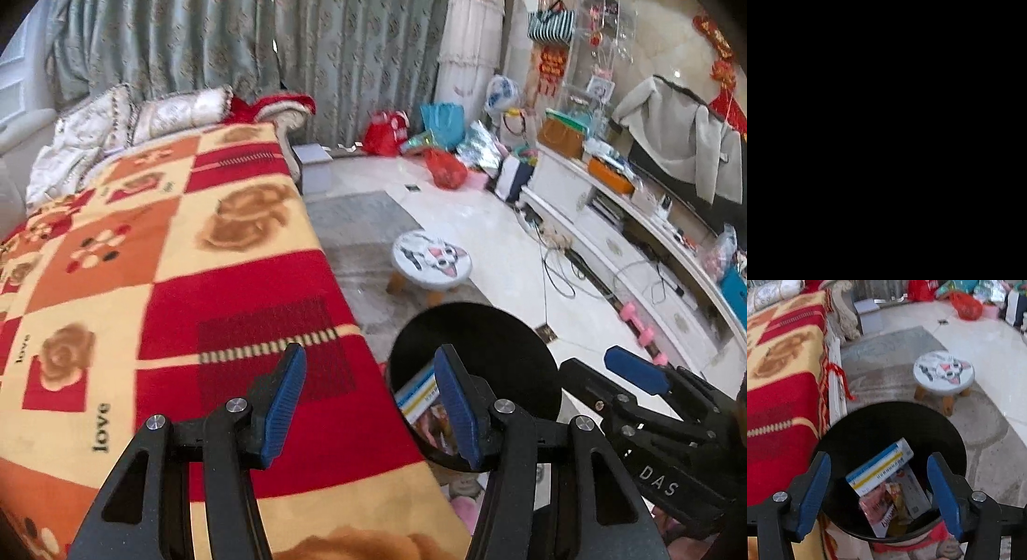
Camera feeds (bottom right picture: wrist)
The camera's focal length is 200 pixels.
Q1. How long is the blue-and-yellow box at [881, 466] physically? [inches] Return JSON.
A1. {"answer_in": 4.9}

Q2. Compute the depth of the blue-and-yellow box at [881, 466] in camera coordinates. [inches] Return JSON.
A2. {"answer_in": 13.7}

